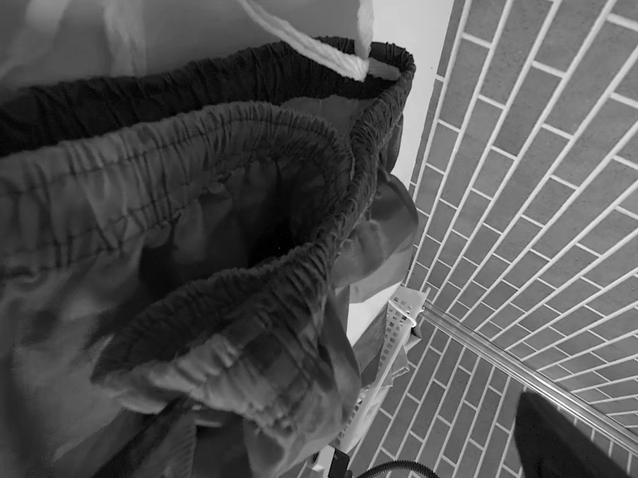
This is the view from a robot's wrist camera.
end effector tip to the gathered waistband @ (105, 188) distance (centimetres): 8.0
